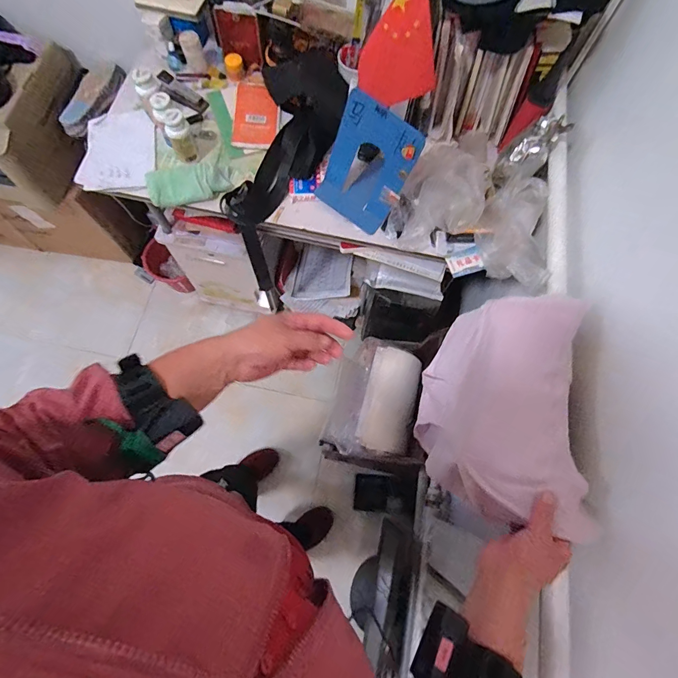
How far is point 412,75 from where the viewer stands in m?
0.726

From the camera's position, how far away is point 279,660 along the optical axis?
9.42 inches

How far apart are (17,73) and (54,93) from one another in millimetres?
91

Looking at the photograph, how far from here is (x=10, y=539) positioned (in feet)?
0.621

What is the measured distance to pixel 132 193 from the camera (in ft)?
2.760

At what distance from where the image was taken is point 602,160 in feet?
2.546

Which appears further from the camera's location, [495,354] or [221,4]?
[221,4]

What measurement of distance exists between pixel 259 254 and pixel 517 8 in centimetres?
70.8

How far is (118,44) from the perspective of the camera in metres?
1.521

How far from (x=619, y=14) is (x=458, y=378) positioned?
76.4cm

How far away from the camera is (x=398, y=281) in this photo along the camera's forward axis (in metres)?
0.999

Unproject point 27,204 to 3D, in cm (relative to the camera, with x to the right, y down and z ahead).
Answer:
(-106.3, -45.9, 132.8)

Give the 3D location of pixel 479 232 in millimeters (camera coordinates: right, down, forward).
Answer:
(285, -214, 786)

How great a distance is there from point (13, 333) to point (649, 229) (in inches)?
83.71

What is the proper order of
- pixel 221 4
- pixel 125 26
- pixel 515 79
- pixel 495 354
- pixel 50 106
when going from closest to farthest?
pixel 495 354, pixel 515 79, pixel 221 4, pixel 50 106, pixel 125 26

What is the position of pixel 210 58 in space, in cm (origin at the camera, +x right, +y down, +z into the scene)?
(-32.0, -69.5, 96.5)

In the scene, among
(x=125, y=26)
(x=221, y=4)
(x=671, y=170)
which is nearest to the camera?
(x=671, y=170)

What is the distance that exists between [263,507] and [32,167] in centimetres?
124.9

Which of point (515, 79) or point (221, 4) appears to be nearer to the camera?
point (515, 79)

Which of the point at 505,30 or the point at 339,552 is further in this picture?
the point at 339,552

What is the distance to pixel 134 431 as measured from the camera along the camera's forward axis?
0.365 meters

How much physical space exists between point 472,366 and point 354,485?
841 millimetres

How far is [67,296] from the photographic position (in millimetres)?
1536
